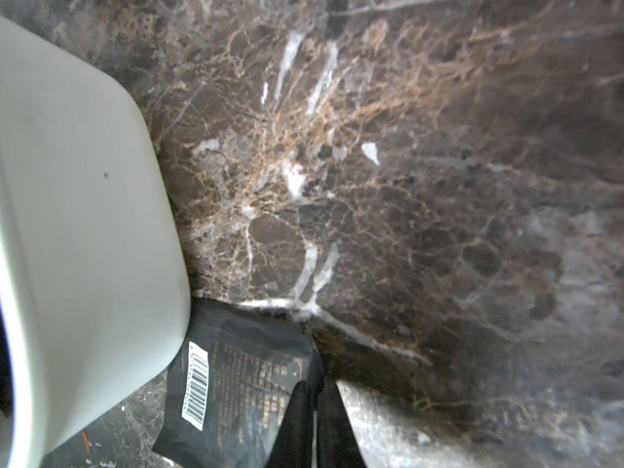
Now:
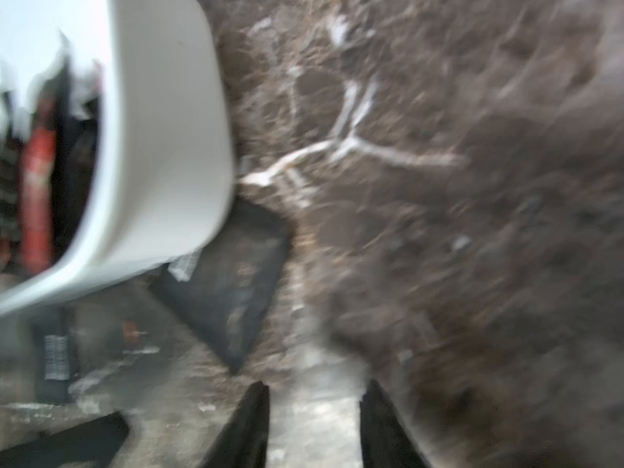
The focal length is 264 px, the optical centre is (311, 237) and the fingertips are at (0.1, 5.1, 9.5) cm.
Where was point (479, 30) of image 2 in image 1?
[443, 230]
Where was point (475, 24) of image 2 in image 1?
[439, 222]
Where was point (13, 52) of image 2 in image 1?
out of view
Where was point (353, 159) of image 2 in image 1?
[316, 326]
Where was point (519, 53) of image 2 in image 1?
[482, 268]
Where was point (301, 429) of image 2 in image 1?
out of view
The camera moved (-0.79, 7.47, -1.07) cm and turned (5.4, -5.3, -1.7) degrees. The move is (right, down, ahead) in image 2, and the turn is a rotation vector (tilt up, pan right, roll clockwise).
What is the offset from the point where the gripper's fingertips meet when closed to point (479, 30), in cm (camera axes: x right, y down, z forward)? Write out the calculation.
Match in image 1: (443, 230)
Lens distortion: small
Corrected for the turn = (443, 230) rotated by (-5.4, 5.3, 1.7) degrees = (475, 260)
Parallax in y = 260 − 30 = 230 px
Pixels from centre = 260 − 237 = 23 px
Depth = (focal length × move down − pixels from centre × move ahead) ÷ parallax = (264 × 7.47 − 23 × (-1.07)) ÷ 230 = (1972.08 − (-24.61)) ÷ 230 = 1996.69 ÷ 230 = 8.7 cm
Right of the camera ≈ 5.5 cm
Down from the camera ≈ -6.4 cm
Offset = (right, down, depth) − fingertips = (5.5, -6.4, 8.7) − (0.1, 5.1, 9.5) = (5.4, -11.5, -0.8) cm
Would closing now pinch that exact spot? no
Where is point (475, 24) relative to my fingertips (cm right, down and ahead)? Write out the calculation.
Match in image 1: (439, 222)
Lens distortion: small
Corrected for the turn = (439, 222) rotated by (-5.4, 5.3, 1.7) degrees = (471, 251)
Parallax in y = 251 − 24 = 227 px
Pixels from centre = 251 − 237 = 14 px
Depth = (focal length × move down − pixels from centre × move ahead) ÷ parallax = (264 × 7.47 − 14 × (-1.07)) ÷ 227 = (1972.08 − (-14.98)) ÷ 227 = 1987.06 ÷ 227 = 8.8 cm
Right of the camera ≈ 5.4 cm
Down from the camera ≈ -6.7 cm
Offset = (right, down, depth) − fingertips = (5.4, -6.7, 8.8) − (0.1, 5.1, 9.5) = (5.3, -11.8, -0.7) cm
Would closing now pinch that exact spot? no
